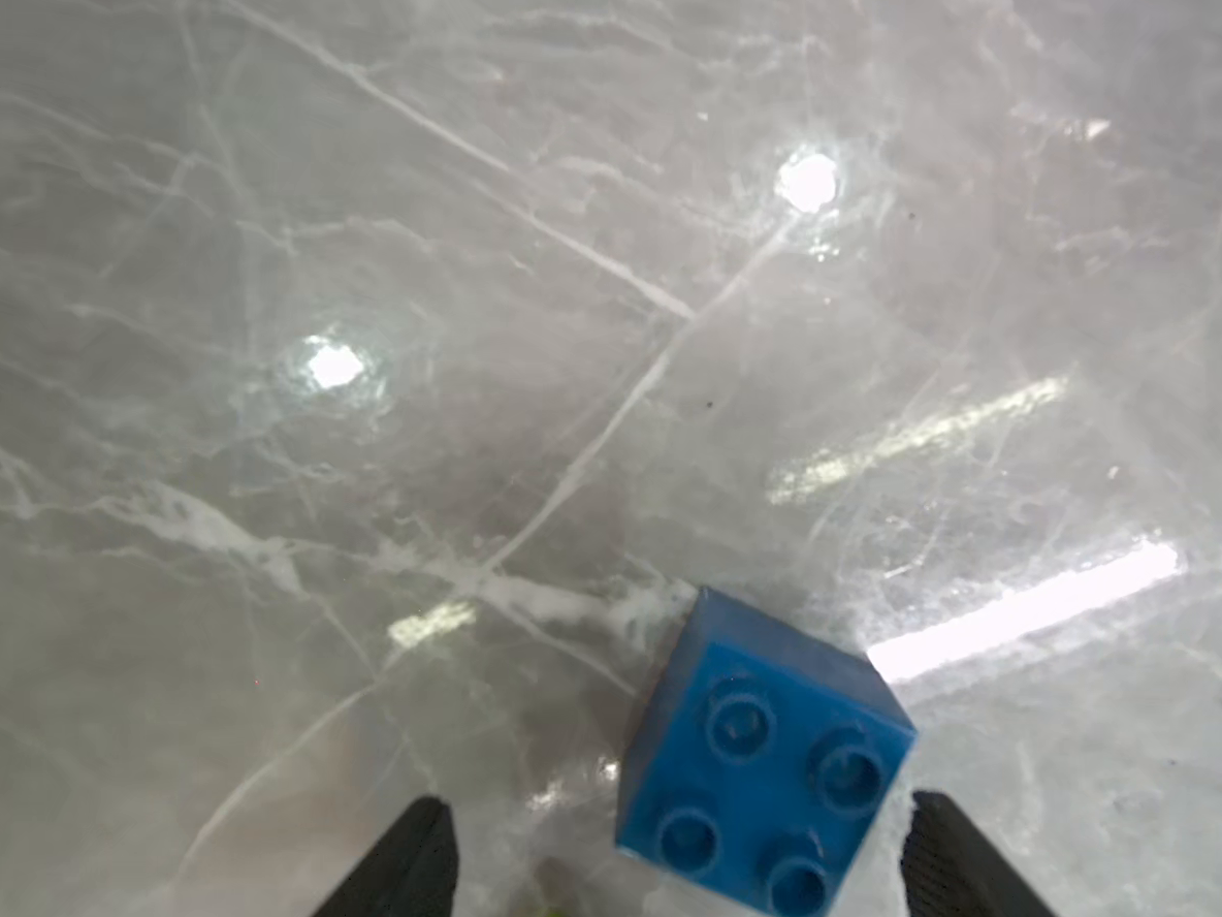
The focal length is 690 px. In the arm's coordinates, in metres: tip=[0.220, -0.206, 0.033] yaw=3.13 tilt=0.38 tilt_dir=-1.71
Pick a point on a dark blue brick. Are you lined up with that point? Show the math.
Dark blue brick: pixel (762, 788)
Where the gripper would land: (686, 833)
Gap right in the picture ≈ 0.011 m
Gap up in the picture ≈ 0.006 m
Picture right, in the arm's axes = (cos(yaw), sin(yaw)) = (cos(3.13), sin(3.13)) = (-1.000, 0.012)
Picture up, in the arm's axes = (-sin(yaw), cos(yaw)) = (-0.012, -1.000)
Move = gap right × picture right + gap up × picture up = 0.011 × (-1.000, 0.012) + 0.006 × (-0.012, -1.000) = (-0.011, -0.006) m
Target = tip + move = (0.220, -0.206) + (-0.011, -0.006) = (0.209, -0.212) m
Length of the move = √((-0.011)² + (-0.006)²) = 0.013 m
Lined up (within 0.02 m)? 0.013 < 0.02, so yes
